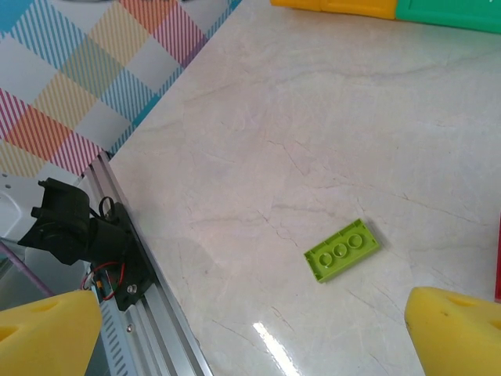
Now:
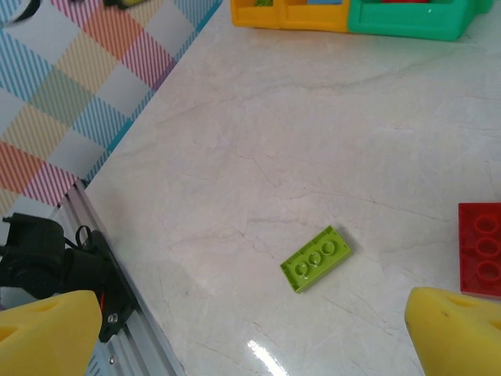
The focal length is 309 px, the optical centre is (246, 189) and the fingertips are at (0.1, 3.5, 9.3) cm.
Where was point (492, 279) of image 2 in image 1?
out of view
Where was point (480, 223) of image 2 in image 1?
out of view
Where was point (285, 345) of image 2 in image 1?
[302, 332]
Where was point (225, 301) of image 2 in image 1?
[245, 283]
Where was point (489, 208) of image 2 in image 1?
out of view
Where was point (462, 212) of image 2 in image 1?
out of view
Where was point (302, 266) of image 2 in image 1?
[327, 257]
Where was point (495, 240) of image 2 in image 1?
out of view
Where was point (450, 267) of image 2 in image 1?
[484, 272]
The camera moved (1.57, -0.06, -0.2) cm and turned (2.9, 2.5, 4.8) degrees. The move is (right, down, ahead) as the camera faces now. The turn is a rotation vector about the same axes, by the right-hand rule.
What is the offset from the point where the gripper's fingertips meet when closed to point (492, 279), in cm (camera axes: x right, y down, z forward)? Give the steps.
Match in image 1: out of view, so can't triangulate
Depth by eye ≈ 19.8 cm
Right of the camera ≈ 15.9 cm
Down from the camera ≈ 5.9 cm
From the fingertips = (right, down, depth) - fingertips = (15.9, 5.9, 19.8) - (0.1, 3.5, 9.3) = (15.8, 2.4, 10.5) cm
Between the fingers? no
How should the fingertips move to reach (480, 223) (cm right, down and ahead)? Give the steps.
Match in image 1: out of view, so can't triangulate
Depth by eye ≈ 21.5 cm
Right of the camera ≈ 16.5 cm
Down from the camera ≈ 2.4 cm
From the fingertips = (right, down, depth) - fingertips = (16.5, 2.4, 21.5) - (0.1, 3.5, 9.3) = (16.4, -1.1, 12.2) cm
Between the fingers? no
